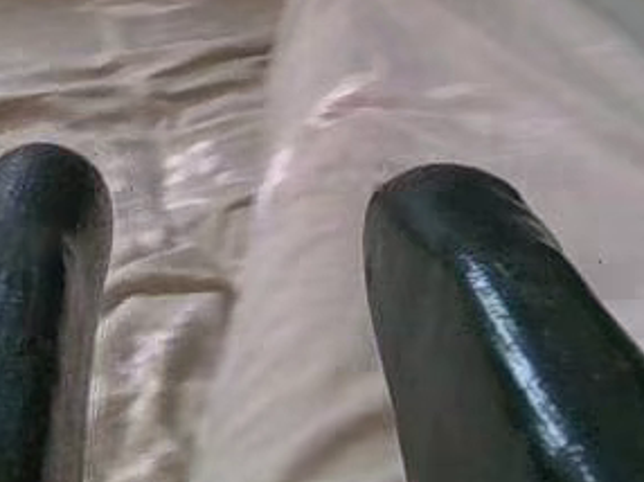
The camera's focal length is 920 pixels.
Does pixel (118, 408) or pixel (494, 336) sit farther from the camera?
pixel (118, 408)
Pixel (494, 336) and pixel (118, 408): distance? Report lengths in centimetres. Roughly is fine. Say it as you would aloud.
forty-four centimetres
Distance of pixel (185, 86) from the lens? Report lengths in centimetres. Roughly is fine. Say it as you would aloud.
seventy-three centimetres
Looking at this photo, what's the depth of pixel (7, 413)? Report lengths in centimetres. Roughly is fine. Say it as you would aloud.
six centimetres
